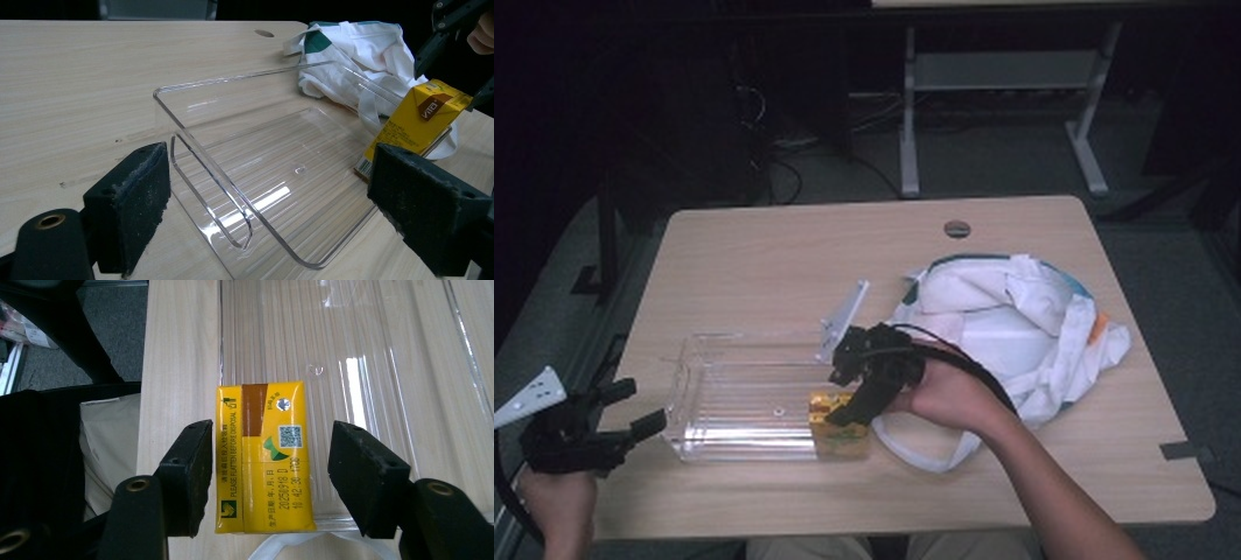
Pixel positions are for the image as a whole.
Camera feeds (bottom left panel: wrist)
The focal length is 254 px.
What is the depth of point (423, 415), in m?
0.218
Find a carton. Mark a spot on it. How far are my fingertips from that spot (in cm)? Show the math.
Where the fingertips would meet: pixel (266, 439), depth ≈ 11.2 cm
Carton: pixel (265, 455), depth ≈ 10.3 cm
Ahead = object depth - fingertip depth = 10.3 - 11.2 = -0.9 cm
Right of the fingertips ≈ -0.1 cm
Down from the fingertips ≈ 0.6 cm
Straight-line distance = sqrt(ahead^2 + right^2 + down^2) = sqrt((-0.9)^2 + (-0.1)^2 + 0.6^2) = 1.1 cm
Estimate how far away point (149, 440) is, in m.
0.225
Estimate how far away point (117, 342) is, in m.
0.951
